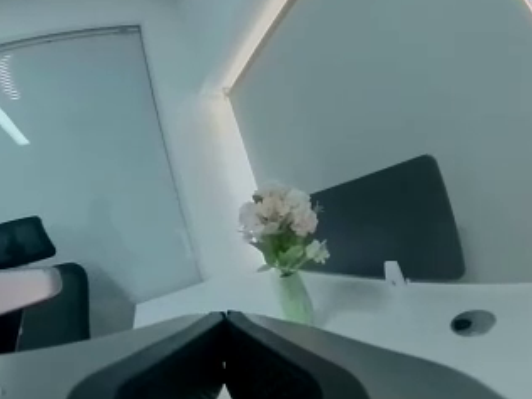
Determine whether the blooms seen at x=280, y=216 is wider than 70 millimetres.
Yes.
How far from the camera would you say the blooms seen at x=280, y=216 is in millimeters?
366
